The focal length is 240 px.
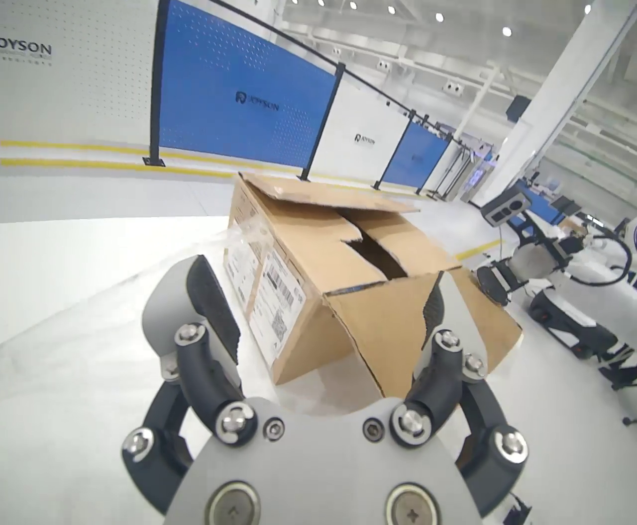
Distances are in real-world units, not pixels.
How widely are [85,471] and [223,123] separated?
7.544ft

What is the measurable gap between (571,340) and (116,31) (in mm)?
4108

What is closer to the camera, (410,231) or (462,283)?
(462,283)

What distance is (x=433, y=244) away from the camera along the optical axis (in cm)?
41.5

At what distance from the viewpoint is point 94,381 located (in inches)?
8.75

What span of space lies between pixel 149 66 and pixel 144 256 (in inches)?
73.67

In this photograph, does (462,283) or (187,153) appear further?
(187,153)

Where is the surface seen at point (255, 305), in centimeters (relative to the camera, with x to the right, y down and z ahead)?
(-9.0, 5.6, 30.9)

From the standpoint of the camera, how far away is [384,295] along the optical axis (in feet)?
0.799

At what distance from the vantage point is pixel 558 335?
2.090m

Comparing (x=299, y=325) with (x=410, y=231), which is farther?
(x=410, y=231)

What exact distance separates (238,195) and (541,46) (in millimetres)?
9508

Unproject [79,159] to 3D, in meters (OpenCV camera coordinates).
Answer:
(-1.587, -0.670, 1.425)

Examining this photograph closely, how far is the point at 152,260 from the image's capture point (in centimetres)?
36.3

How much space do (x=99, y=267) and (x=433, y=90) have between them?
31.142ft

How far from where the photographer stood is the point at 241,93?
1.859m

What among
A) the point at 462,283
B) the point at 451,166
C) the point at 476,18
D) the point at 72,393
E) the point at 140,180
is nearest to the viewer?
the point at 72,393

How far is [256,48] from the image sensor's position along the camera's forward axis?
1705 millimetres

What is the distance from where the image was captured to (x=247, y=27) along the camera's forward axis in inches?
62.42

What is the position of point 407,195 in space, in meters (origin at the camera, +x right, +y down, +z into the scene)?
(1.489, -1.222, 4.269)

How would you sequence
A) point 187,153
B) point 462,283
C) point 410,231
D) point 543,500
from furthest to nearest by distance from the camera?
point 187,153 → point 543,500 → point 410,231 → point 462,283

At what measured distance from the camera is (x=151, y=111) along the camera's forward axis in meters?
1.600

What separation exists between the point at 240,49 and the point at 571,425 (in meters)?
3.464
